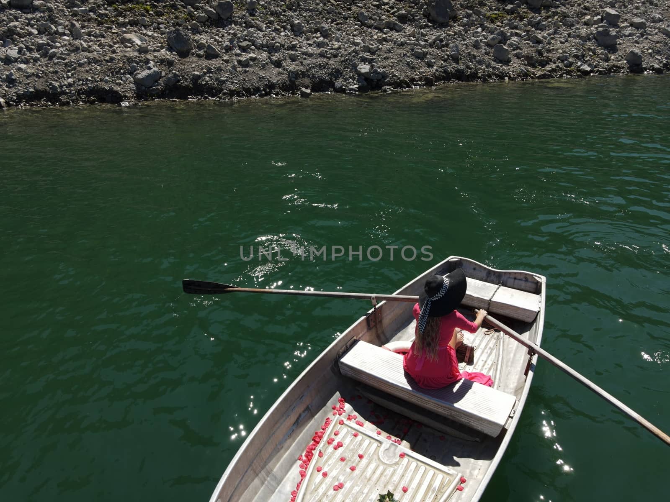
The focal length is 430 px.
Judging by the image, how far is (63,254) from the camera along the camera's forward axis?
1237 centimetres

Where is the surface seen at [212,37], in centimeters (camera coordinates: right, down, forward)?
(-874, -1525, 3069)

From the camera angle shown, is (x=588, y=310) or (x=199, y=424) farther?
(x=588, y=310)

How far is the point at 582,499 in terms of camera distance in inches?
246

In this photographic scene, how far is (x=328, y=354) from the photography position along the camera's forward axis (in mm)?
7500

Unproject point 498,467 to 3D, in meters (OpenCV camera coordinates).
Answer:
(2.53, 3.35, 6.64)

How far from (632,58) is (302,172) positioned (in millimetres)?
34721

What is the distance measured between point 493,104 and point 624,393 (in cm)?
2372

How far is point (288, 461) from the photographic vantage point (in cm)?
628

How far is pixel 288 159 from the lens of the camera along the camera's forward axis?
1950 centimetres

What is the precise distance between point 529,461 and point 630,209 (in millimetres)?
11359

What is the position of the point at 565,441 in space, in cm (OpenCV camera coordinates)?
(380, 313, 708)

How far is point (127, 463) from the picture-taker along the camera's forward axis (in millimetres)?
6820

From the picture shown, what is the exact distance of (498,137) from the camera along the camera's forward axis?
21938mm

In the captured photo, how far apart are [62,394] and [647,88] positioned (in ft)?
129

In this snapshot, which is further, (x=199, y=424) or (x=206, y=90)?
(x=206, y=90)

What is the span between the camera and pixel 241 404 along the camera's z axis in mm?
7859

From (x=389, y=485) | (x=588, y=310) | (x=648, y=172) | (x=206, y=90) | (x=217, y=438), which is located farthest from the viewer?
(x=206, y=90)

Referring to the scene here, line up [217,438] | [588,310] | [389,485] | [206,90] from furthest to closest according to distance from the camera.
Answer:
[206,90]
[588,310]
[217,438]
[389,485]

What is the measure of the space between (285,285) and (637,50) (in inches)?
1645

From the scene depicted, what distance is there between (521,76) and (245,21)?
22.2 meters

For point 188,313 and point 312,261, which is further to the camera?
point 312,261

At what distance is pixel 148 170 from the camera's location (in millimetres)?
18234
